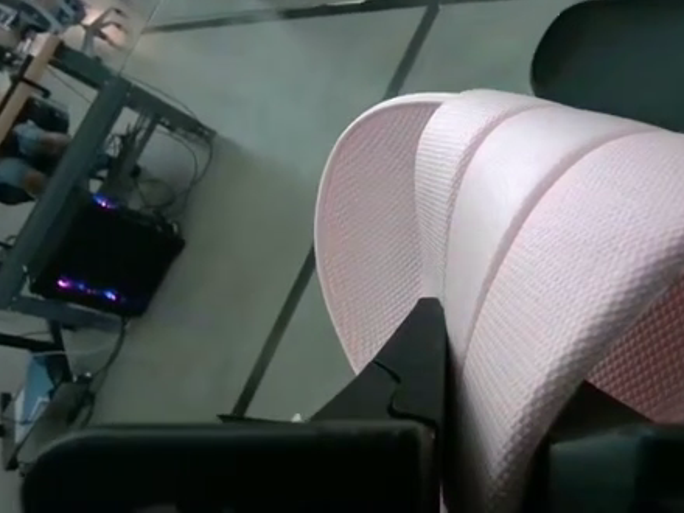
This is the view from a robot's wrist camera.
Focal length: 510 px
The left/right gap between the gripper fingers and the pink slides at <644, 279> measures 0.020 meters to the right.
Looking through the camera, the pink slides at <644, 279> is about 0.065 meters away.
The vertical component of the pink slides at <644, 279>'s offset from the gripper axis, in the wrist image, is 0.028 meters up.
